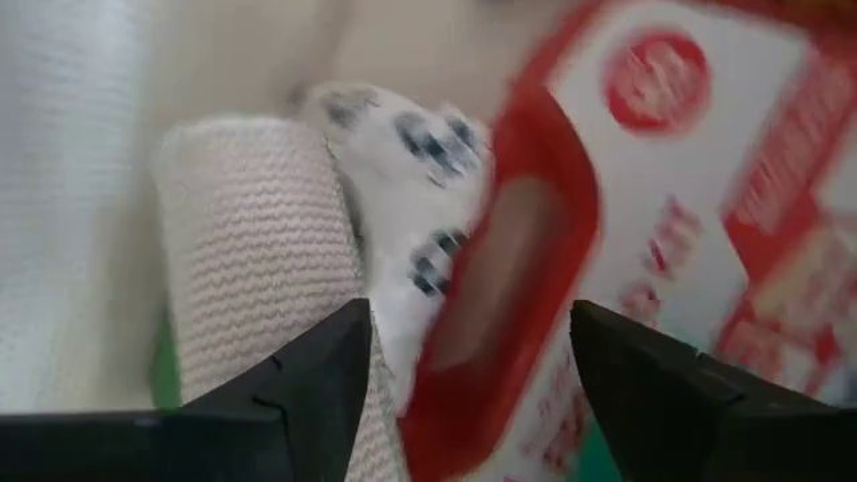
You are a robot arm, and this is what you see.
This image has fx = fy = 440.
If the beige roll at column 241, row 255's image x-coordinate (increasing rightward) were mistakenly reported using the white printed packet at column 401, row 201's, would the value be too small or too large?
too large
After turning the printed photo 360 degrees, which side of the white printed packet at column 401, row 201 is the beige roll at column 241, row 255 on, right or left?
left
